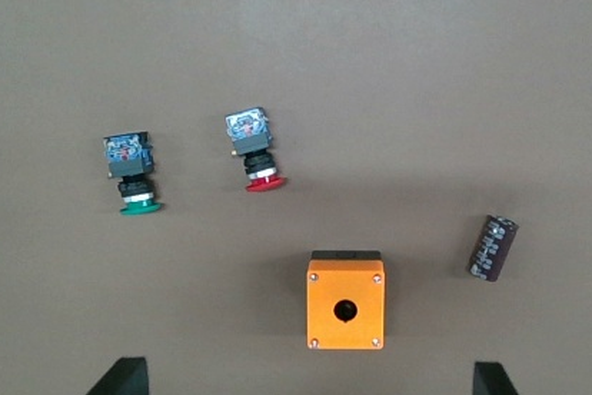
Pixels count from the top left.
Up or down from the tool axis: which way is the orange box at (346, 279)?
down
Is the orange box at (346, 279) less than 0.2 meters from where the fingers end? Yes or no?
no
